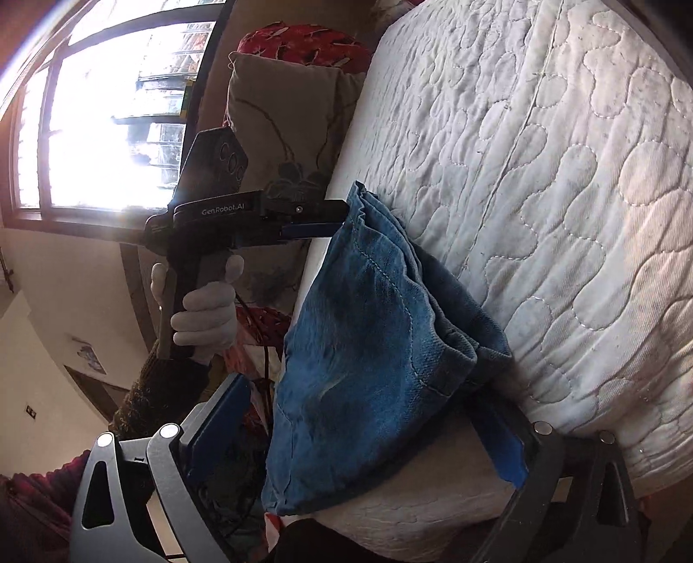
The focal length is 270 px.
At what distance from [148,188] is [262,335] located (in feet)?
3.100

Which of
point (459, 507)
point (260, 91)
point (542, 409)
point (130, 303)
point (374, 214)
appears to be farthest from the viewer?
point (130, 303)

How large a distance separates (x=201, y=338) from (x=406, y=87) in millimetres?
289

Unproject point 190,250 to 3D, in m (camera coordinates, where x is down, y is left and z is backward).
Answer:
(-0.038, 0.131, -0.184)

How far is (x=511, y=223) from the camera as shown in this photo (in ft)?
0.283

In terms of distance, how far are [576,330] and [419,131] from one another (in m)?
0.162

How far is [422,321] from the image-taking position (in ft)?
0.315

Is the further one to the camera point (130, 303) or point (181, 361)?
point (130, 303)

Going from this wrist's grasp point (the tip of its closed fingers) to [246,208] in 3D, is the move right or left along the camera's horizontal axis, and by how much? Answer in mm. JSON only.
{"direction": "left", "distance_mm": 74}

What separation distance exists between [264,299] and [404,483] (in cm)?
65.8

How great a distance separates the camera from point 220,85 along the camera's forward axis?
56.1cm

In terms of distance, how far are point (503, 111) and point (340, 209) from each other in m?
0.136

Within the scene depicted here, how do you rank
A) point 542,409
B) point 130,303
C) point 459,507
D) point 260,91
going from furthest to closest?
point 130,303 > point 260,91 > point 459,507 > point 542,409

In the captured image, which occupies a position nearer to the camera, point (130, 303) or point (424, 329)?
point (424, 329)

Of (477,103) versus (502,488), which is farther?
(477,103)

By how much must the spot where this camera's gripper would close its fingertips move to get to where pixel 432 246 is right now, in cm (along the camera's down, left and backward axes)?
(-6.4, -4.2, -0.9)

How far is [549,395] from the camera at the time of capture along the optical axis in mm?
66

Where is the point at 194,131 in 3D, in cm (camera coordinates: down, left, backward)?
(-55.1, 52.5, -63.9)

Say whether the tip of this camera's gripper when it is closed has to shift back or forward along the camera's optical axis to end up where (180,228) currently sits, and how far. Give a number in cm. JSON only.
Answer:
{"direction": "forward", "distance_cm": 3.1}

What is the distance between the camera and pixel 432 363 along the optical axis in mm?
83

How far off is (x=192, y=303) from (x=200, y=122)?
0.807 meters

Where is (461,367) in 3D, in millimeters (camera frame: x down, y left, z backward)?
(22, -35, -79)

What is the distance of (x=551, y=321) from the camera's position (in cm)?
6.8

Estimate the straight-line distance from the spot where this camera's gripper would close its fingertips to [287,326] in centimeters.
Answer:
82.2

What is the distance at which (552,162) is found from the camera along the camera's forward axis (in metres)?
0.066

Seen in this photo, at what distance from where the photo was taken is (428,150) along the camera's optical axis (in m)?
0.145

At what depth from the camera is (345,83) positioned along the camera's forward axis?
1.295ft
